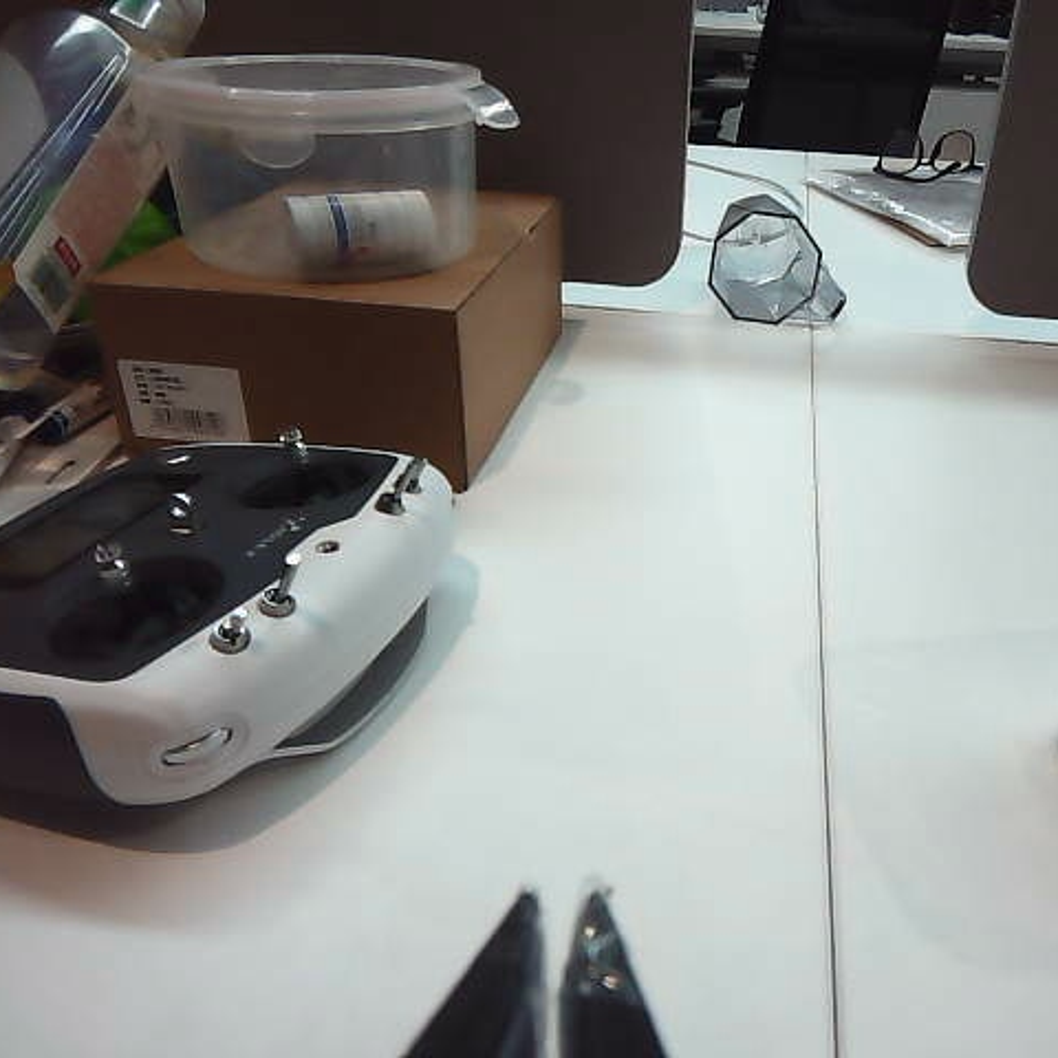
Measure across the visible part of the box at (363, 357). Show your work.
True span ≈ 25.7 cm
Edge pixels: (118, 397), (557, 327)
Span in the image = √((557 − 118)² + (397 − 327)²) = 445 px
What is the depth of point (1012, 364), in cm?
67.6
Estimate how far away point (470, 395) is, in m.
0.473
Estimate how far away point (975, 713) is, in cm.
36.1
